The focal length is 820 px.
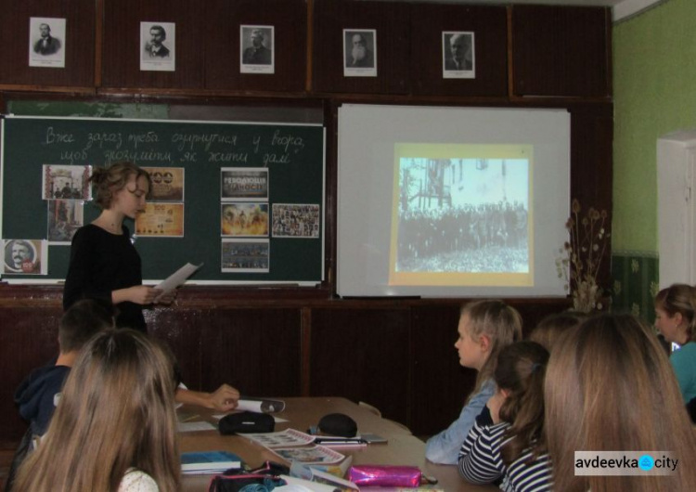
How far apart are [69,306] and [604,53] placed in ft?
12.6

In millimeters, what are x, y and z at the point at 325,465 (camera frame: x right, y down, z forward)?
(-62, 599, 2242)

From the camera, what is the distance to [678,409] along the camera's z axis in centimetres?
137

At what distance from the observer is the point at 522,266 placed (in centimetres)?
544

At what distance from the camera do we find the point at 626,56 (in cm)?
535

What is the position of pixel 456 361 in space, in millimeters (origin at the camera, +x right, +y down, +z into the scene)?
(698, 746, 5301)

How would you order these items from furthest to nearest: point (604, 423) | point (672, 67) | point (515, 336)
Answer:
point (672, 67) > point (515, 336) > point (604, 423)

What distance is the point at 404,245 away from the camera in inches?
210

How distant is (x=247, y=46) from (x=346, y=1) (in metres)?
0.71

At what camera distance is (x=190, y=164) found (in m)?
5.19

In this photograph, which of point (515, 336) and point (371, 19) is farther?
point (371, 19)

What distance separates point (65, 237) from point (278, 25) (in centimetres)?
188

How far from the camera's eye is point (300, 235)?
17.4 feet

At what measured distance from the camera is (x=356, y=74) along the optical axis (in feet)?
17.3

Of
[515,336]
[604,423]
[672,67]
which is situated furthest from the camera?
[672,67]

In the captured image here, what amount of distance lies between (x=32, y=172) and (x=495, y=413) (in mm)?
3717

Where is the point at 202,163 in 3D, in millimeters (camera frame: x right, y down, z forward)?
(-919, -519, 5195)

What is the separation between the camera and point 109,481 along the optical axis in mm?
1486

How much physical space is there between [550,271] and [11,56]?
3.66m

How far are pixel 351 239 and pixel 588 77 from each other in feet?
6.33

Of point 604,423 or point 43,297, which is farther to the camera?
point 43,297

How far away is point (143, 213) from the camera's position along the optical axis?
5168 millimetres
